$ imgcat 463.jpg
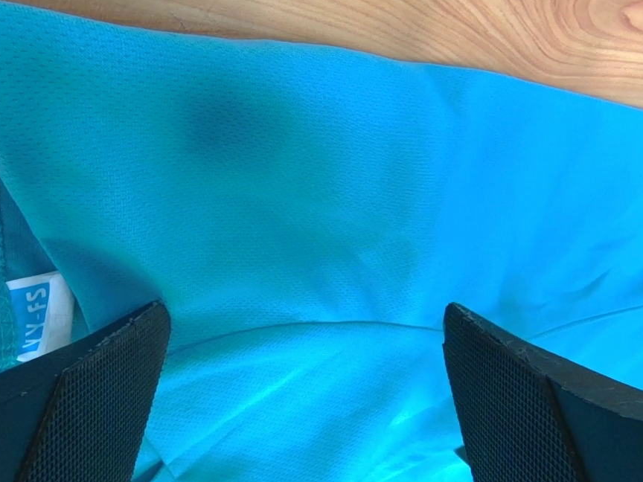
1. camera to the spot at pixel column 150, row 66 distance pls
approx. 11.9 centimeters
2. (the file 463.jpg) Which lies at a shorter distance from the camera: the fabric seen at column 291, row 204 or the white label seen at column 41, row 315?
the white label
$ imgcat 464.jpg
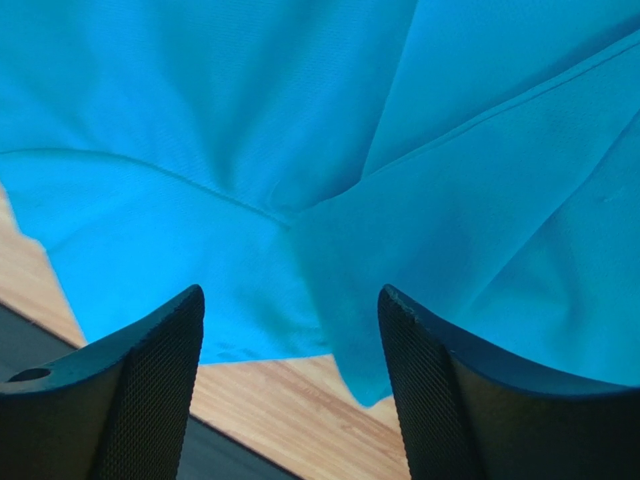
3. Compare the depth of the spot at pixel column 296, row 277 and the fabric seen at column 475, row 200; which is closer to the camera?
the fabric seen at column 475, row 200
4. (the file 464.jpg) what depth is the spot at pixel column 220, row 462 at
approx. 26.3 centimeters
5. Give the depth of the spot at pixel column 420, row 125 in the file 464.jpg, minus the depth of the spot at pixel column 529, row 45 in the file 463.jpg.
-2.9 centimeters
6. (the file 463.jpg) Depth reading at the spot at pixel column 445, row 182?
approx. 18.9 centimeters
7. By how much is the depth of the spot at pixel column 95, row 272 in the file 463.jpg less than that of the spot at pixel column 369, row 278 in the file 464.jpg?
3.6 centimeters
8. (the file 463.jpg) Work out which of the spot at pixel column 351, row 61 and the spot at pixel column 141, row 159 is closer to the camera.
the spot at pixel column 141, row 159
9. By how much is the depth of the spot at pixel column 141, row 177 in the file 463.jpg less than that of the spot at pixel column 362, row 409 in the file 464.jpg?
10.4 centimeters
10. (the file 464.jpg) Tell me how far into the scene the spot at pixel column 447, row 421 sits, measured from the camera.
approx. 8.4 centimeters
